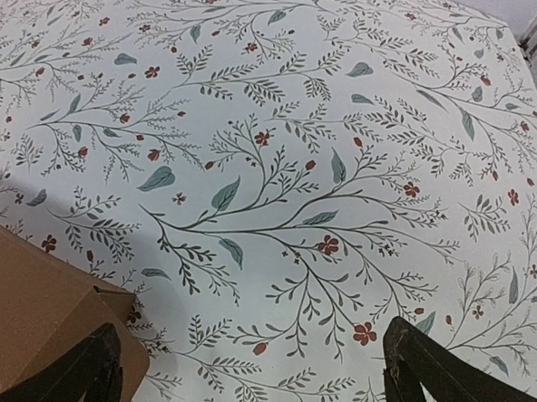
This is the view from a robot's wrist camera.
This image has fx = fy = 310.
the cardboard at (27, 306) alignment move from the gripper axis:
Left 0.126 m / down 0.033 m
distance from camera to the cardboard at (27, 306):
0.135 m
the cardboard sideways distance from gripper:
Left 0.126 m
